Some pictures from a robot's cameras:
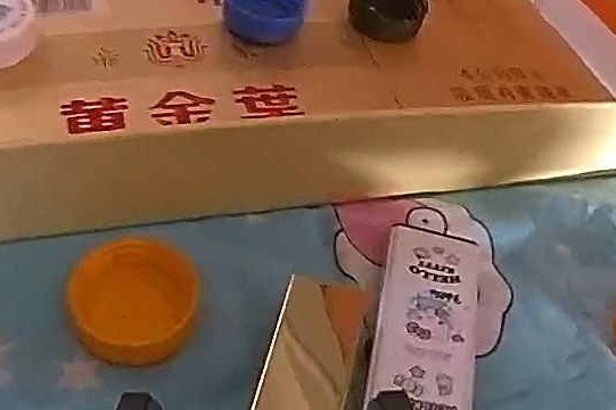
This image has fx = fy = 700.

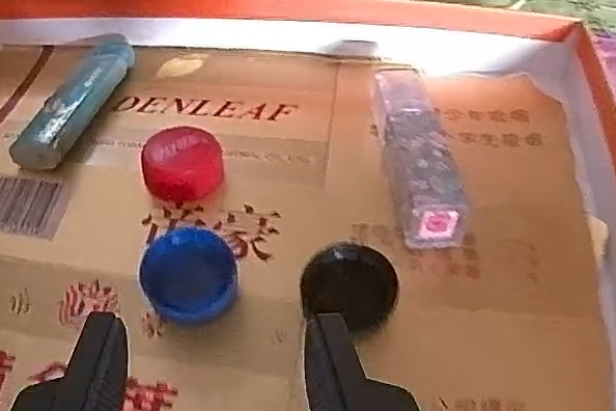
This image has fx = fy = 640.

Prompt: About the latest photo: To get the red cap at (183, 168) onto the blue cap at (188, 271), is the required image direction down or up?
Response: down

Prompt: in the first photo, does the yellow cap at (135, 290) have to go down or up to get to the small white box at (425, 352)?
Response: down

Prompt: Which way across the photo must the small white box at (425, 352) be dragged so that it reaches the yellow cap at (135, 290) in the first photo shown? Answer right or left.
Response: left

